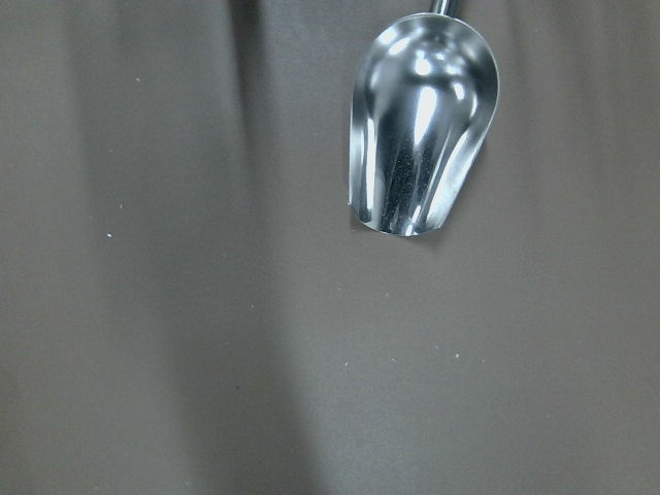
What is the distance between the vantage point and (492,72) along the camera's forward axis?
1.051ft

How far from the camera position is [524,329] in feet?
1.166

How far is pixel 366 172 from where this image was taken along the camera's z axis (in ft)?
1.110

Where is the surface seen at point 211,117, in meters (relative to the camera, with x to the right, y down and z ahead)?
(-0.089, -0.096, 0.356)

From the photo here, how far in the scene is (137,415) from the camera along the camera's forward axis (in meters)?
0.358

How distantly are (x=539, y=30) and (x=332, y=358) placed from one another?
11.36 inches

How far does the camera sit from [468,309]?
0.356m

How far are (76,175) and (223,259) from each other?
126mm

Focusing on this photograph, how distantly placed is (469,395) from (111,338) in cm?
27.1

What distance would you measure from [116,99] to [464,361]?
0.326 m

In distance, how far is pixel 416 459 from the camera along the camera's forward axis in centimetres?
35.7

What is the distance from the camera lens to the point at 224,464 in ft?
1.174

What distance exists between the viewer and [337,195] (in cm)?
35.6

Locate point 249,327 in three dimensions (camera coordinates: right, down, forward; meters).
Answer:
(-0.062, 0.061, 0.357)

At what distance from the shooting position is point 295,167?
35.6 centimetres

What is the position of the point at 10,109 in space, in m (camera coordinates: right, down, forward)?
(-0.241, -0.102, 0.357)

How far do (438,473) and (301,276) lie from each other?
18.0 cm

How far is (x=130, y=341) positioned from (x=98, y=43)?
0.225 meters
